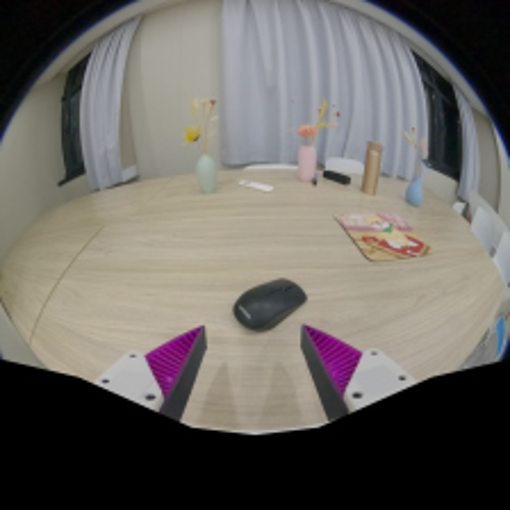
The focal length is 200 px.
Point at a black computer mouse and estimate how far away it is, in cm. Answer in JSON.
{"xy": [262, 306], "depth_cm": 25.0}
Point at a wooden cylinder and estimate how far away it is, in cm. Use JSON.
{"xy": [374, 149], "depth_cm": 55.5}
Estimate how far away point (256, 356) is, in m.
0.224
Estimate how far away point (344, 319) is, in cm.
25.9
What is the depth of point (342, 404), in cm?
5.9
